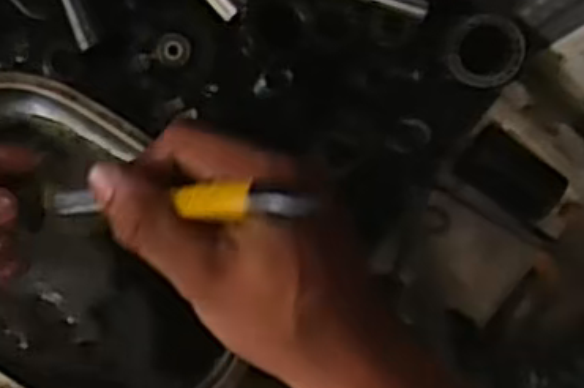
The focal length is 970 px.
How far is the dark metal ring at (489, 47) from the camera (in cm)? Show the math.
Endpoints: (443, 52), (527, 52)
Actual size ~ 4.9 cm
Apparent size = 527 - 443 = 84 px
Distance from the camera = focal length * actual size / apparent size = 970 * 4.9 / 84 = 56.6 cm
